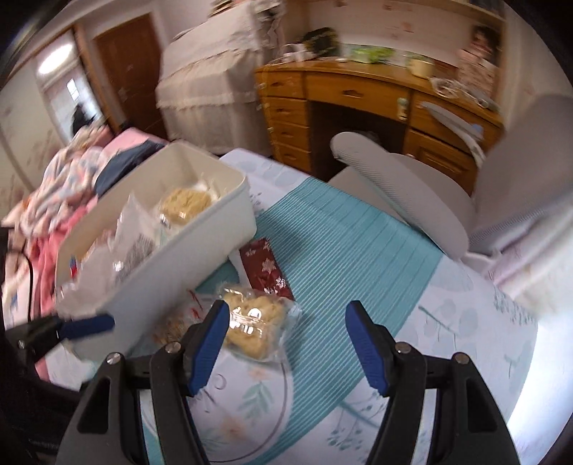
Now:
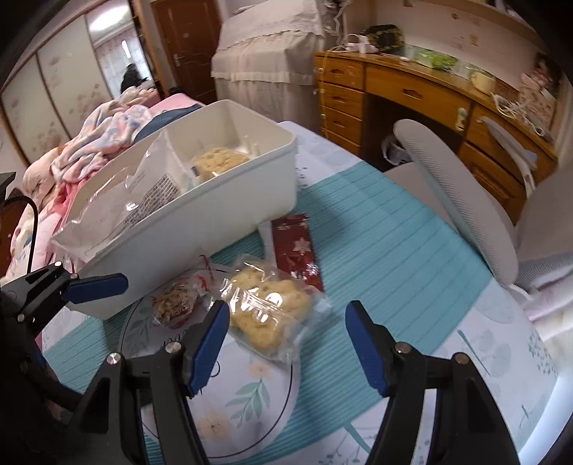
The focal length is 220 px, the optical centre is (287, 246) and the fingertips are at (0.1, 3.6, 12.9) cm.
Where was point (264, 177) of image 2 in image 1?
[225, 217]
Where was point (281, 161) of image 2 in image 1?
[238, 199]
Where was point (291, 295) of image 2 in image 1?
[268, 308]
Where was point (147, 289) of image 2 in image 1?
[146, 327]
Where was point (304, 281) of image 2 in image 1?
[276, 294]
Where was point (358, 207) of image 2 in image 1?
[311, 220]
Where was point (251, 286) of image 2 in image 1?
[234, 307]
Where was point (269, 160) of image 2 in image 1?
[227, 201]
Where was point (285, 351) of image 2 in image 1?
[273, 352]
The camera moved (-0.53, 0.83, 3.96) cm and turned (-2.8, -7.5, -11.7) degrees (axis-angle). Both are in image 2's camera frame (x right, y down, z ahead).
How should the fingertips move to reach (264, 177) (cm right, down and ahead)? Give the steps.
Same point in image 1: (225, 217)
Lens distortion: small
Corrected for the turn = (225, 217) rotated by (2.8, 7.5, 11.7) degrees = (263, 198)
Shift in y = 198 - 177 = 21 px
Pixels from centre = 198 - 246 = -48 px
Depth = (focal length * move down - pixels from centre * move ahead) / shift = (220 * 0.83 - (-48) * 3.96) / 21 = (182.6 - (-190.08)) / 21 = 372.68 / 21 = 17.7 cm
Right of the camera ≈ -2.0 cm
Down from the camera ≈ -5.8 cm
Offset = (right, down, depth) - fingertips = (-2.0, -5.8, 17.7) - (0.1, 3.6, 12.9) = (-2.1, -9.4, 4.8) cm
Between the fingers? no
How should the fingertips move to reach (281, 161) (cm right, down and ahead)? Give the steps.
Same point in image 1: (238, 199)
Lens distortion: too large to triangulate
Estimated depth ≈ 17.9 cm
Right of the camera ≈ -0.5 cm
Down from the camera ≈ -7.4 cm
Offset = (right, down, depth) - fingertips = (-0.5, -7.4, 17.9) - (0.1, 3.6, 12.9) = (-0.6, -11.0, 5.0) cm
Between the fingers? no
